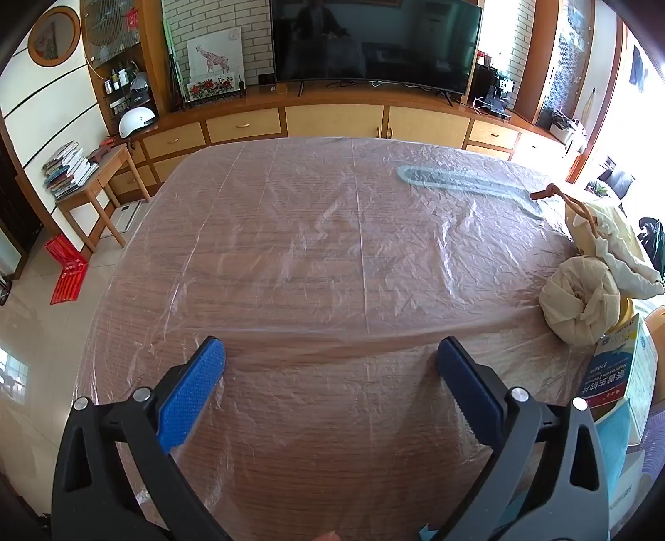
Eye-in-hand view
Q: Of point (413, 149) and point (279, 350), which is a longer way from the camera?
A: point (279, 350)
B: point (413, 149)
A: B
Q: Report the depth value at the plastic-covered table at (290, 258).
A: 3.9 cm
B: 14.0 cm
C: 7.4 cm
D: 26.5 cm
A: B
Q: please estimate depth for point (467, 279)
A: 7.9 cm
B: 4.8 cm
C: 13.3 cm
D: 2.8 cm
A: C
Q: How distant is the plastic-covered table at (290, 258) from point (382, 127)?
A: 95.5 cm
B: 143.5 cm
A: B
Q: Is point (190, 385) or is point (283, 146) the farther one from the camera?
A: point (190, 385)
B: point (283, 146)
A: B
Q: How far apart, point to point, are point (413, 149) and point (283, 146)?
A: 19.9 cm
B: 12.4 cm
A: B
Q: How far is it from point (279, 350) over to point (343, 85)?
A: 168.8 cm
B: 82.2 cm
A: A
